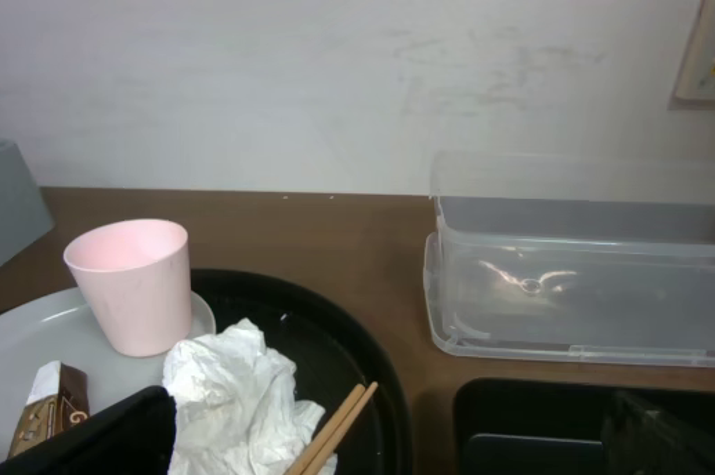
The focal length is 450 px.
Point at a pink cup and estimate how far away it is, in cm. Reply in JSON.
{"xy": [108, 257], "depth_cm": 33.1}
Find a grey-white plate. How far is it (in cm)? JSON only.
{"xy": [47, 332], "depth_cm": 35.2}
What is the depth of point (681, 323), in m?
0.336
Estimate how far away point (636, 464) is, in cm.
8.2
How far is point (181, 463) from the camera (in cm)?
22.8
